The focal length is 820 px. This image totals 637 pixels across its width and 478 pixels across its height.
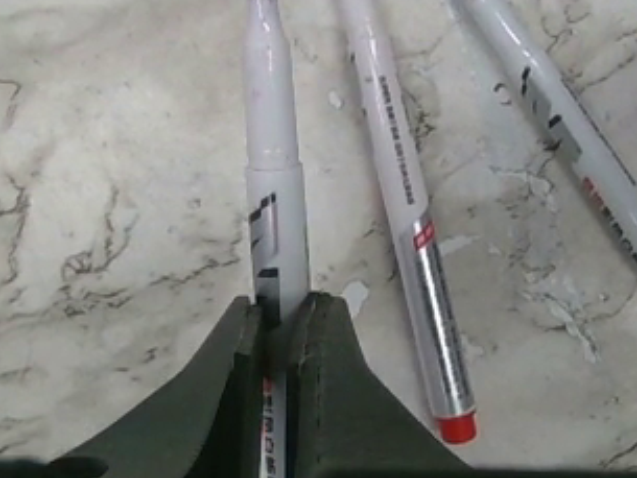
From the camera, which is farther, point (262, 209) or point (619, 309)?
point (619, 309)

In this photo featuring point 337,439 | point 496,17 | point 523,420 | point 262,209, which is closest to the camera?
point 337,439

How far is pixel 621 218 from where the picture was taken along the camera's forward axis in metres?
0.191

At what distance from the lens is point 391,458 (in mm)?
78

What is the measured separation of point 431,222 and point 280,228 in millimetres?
67

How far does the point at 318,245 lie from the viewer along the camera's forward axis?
0.671 feet

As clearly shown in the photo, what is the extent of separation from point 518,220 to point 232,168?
0.072 metres

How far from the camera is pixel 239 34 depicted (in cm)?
19.9

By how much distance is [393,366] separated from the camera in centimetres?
20.7

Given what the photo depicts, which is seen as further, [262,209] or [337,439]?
[262,209]

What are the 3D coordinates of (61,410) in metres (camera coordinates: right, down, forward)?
(-0.067, 0.044, 0.214)

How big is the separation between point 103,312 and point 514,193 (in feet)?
0.353

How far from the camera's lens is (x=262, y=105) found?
0.135m

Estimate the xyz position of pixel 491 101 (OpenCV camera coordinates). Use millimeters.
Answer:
(42, -33, 197)

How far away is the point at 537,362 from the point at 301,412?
125 mm

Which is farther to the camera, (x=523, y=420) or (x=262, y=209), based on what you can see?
(x=523, y=420)

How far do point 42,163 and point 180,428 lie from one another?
13.7cm

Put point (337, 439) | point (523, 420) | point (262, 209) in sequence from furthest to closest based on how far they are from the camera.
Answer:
point (523, 420)
point (262, 209)
point (337, 439)

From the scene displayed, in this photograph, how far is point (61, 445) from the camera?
21.5 centimetres

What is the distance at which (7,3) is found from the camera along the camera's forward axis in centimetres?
20.1

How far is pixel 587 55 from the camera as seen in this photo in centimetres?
19.5

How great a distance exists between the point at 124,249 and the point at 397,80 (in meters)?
0.080

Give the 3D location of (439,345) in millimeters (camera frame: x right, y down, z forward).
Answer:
(29, 25, 196)
